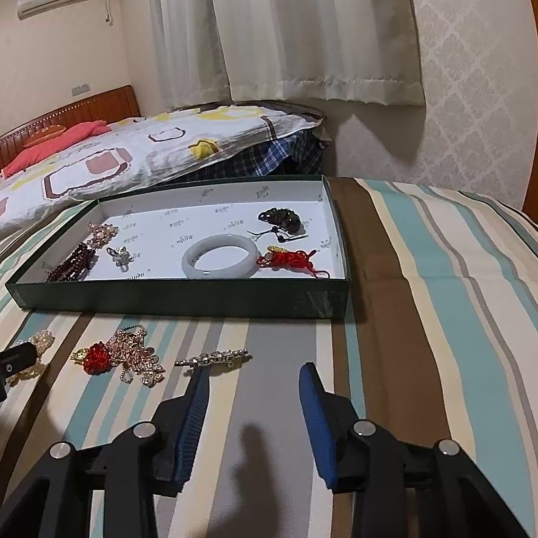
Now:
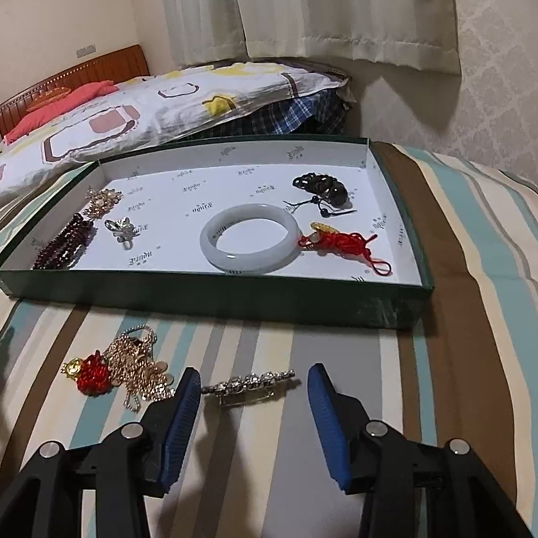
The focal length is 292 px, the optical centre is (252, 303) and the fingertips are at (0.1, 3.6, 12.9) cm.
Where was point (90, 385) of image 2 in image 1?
[94, 365]
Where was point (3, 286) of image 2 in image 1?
[18, 298]
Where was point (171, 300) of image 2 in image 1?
[158, 305]
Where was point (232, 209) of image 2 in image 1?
[207, 239]
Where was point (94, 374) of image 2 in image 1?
[98, 356]
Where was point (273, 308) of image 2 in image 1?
[235, 308]
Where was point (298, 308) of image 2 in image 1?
[253, 307]
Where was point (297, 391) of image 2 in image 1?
[249, 363]
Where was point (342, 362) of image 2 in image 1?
[286, 344]
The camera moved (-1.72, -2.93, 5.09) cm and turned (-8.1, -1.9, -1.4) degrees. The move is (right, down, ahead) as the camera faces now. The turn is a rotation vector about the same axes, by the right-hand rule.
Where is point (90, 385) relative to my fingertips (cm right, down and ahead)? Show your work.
Same point in image 1: (94, 365)
Lens distortion: large, but it mostly cancels out here
Corrected for the turn = (94, 365) rotated by (8.1, 1.9, 1.4) degrees = (108, 319)
Parallax in y = 319 - 385 = -66 px
Pixels from centre = 319 - 303 = 16 px
Depth = (focal length * move down - pixels from centre * move ahead) / parallax = (292 * (-2.93) - 16 * 5.09) / (-66) = (-855.56 - 81.44) / (-66) = -937 / (-66) = 14.2 cm
Right of the camera ≈ -9.2 cm
Down from the camera ≈ 4.6 cm
From the fingertips = (right, down, depth) - fingertips = (-9.2, 4.6, 14.2) - (0.1, 3.6, 12.9) = (-9.3, 1.0, 1.3) cm
Between the fingers? no
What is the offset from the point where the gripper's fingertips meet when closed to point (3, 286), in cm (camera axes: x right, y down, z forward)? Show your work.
Same point in image 1: (18, 298)
Lens distortion: too large to triangulate
Estimated depth ≈ 18.9 cm
Right of the camera ≈ -22.4 cm
Down from the camera ≈ -1.6 cm
From the fingertips = (right, down, depth) - fingertips = (-22.4, -1.6, 18.9) - (0.1, 3.6, 12.9) = (-22.5, -5.2, 6.0) cm
Between the fingers? no
